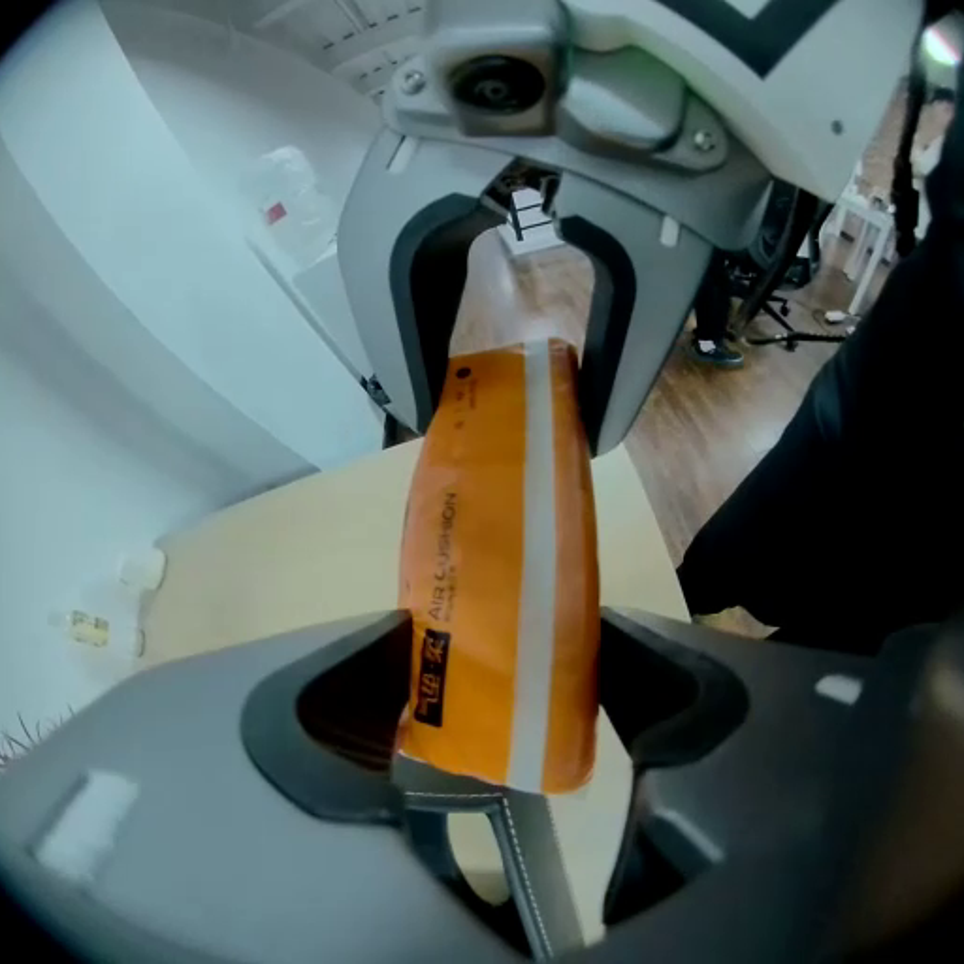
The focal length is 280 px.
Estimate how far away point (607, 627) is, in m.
0.07
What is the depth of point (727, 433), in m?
0.98
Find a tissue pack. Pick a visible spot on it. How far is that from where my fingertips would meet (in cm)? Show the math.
Where the fingertips would meet: at (521, 607), depth ≈ 11.0 cm
Tissue pack: at (498, 545), depth ≈ 8.6 cm
Forward = object depth - fingertip depth = 8.6 - 11.0 = -2.4 cm
Right of the fingertips ≈ -0.9 cm
Down from the fingertips ≈ -3.2 cm
Distance = √(forward² + right² + down²) = √((-2.4)² + (-0.9)² + (-3.2)²) = 4.1 cm
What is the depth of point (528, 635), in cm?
7.3
